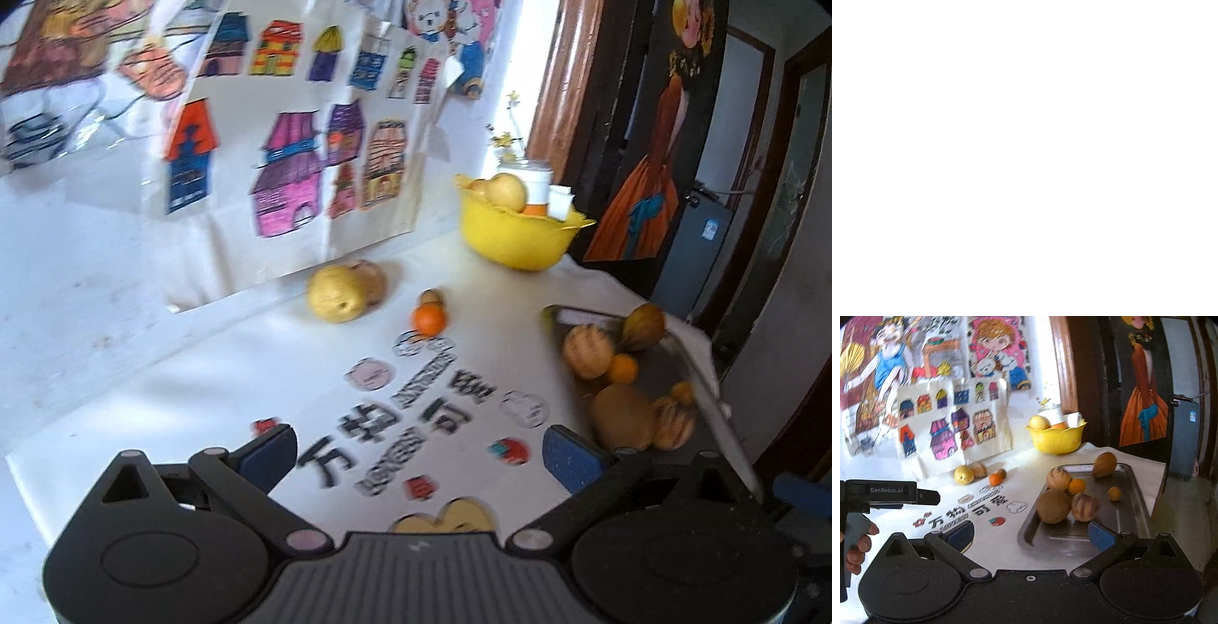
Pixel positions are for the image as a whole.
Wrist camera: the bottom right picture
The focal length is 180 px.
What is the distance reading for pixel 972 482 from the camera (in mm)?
472

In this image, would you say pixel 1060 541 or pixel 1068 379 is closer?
pixel 1060 541

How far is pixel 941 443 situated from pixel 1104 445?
75.0cm

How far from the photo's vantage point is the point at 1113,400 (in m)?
0.749

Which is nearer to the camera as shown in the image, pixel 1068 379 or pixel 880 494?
pixel 880 494

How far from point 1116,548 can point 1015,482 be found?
0.388 metres

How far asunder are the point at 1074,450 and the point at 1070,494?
0.957 ft

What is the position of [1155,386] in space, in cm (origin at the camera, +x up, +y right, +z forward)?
(61.4, 81.8, 82.0)

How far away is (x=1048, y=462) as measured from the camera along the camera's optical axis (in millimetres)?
538

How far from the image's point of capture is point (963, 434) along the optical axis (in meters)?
0.479

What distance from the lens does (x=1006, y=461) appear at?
23.31 inches

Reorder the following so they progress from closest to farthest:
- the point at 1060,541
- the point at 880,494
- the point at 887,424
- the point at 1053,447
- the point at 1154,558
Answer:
1. the point at 1154,558
2. the point at 880,494
3. the point at 1060,541
4. the point at 887,424
5. the point at 1053,447

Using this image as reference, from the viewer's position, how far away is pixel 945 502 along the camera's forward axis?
15.42 inches

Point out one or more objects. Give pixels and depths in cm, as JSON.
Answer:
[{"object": "metal tray", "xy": [1138, 496], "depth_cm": 28.3}]

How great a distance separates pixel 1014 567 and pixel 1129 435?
953mm

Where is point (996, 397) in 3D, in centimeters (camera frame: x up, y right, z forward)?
(26.9, -11.2, 52.8)

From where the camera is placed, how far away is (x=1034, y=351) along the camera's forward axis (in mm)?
575

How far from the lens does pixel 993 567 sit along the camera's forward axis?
0.219 meters
